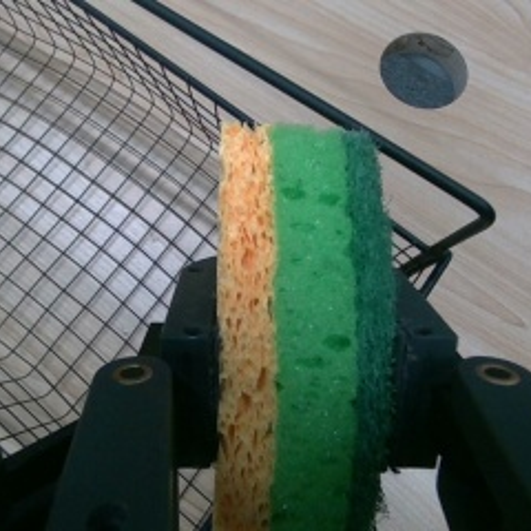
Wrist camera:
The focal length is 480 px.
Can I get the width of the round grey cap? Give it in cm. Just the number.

5.1

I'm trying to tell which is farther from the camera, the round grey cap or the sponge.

round grey cap

